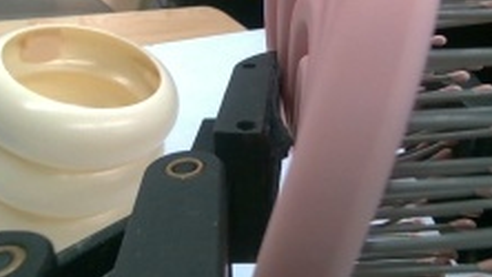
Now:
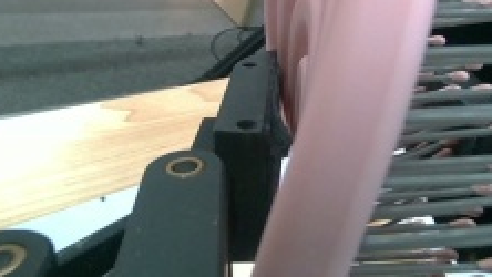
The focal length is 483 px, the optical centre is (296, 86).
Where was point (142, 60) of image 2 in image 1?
hidden
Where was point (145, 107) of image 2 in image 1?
out of view
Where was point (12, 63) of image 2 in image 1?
out of view
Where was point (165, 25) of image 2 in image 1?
hidden
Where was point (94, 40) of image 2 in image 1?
out of view
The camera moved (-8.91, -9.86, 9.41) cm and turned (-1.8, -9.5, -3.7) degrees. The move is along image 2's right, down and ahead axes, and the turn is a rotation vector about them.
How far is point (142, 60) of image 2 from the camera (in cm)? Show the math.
In image 1: hidden, so can't triangulate
Estimated depth: about 155.5 cm
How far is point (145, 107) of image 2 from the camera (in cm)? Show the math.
In image 1: out of view, so can't triangulate
Estimated depth: about 38.8 cm
